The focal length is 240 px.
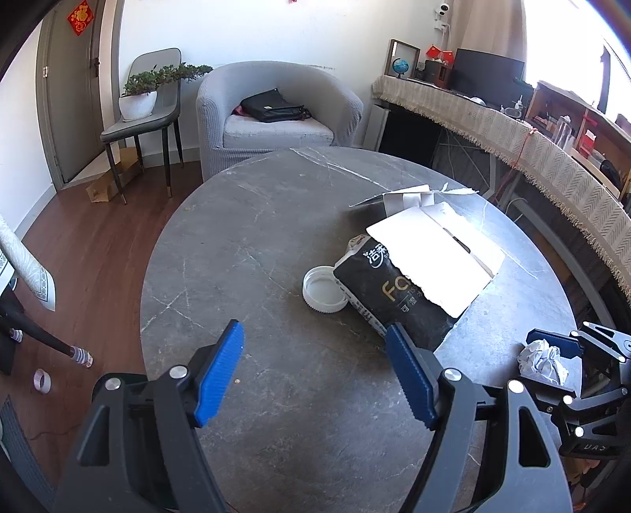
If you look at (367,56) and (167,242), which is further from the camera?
(367,56)

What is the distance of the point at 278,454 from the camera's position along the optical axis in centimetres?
8.5

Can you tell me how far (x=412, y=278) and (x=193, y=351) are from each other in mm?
126

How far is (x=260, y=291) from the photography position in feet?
0.49

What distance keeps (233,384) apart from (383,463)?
8.6cm

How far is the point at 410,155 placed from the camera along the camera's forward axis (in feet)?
4.75

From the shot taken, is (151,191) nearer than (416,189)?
No

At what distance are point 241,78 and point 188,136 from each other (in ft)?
1.75

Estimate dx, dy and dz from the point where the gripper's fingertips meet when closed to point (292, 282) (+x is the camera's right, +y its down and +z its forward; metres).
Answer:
(-0.013, -0.021, 0.028)

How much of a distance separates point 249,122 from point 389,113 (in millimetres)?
848

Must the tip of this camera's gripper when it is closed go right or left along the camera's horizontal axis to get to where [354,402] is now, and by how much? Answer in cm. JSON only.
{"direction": "right", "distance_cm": 2.1}

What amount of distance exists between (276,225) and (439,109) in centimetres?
117.5

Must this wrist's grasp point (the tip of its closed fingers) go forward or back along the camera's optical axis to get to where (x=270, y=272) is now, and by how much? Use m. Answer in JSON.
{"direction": "forward", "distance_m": 0.031}

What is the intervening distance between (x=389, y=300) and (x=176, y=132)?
1555mm

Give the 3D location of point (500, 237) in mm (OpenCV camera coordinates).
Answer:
(249, -32, 252)

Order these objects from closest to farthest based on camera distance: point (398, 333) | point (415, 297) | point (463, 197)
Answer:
point (398, 333) < point (415, 297) < point (463, 197)

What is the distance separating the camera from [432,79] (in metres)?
1.15

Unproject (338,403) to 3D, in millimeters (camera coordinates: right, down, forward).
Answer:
(13, 72, 107)

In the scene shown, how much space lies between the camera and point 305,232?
0.647 ft

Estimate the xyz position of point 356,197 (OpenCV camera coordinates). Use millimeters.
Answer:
(46, -68, 249)

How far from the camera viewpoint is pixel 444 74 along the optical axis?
110.6 cm

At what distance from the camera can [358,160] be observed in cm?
33.2

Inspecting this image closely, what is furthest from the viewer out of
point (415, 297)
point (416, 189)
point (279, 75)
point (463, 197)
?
point (279, 75)

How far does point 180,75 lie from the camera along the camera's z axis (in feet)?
2.73

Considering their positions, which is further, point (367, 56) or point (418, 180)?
point (367, 56)

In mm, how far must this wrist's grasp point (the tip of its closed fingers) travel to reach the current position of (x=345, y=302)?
28

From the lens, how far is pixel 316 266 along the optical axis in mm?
172
